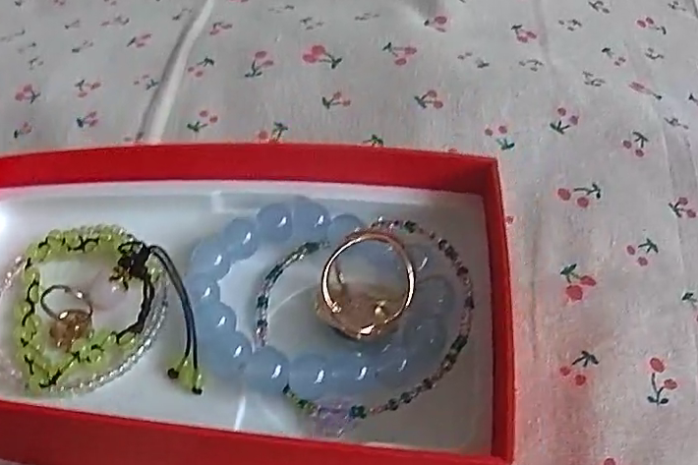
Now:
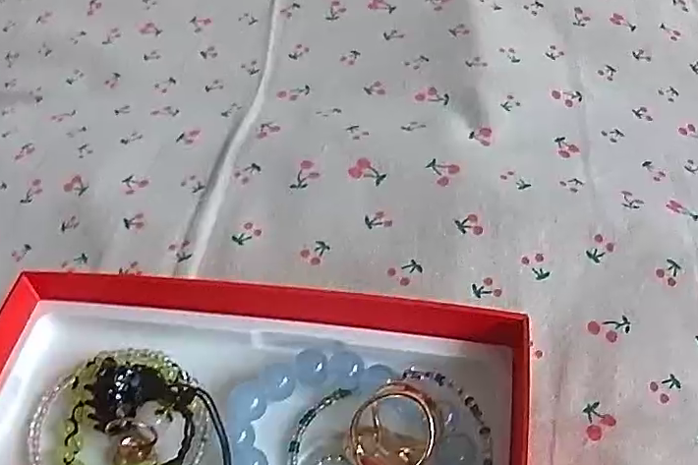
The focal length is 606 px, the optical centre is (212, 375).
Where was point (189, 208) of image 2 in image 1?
[142, 104]
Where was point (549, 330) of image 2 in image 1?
[518, 197]
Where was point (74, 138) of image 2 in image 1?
[24, 53]
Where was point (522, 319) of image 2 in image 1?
[492, 163]
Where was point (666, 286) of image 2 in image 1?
[634, 156]
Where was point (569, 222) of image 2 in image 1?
[531, 97]
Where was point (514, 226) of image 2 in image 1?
[475, 101]
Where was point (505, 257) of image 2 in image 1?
[468, 129]
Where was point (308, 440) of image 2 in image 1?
[277, 296]
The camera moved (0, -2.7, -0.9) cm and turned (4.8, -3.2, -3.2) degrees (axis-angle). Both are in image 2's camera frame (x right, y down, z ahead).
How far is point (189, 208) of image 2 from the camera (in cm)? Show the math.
Same point in image 1: (142, 104)
Lens distortion: too large to triangulate
Depth ≈ 29.0 cm
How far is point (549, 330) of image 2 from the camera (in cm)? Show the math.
Same point in image 1: (518, 197)
Lens distortion: too large to triangulate
Depth ≈ 21.2 cm
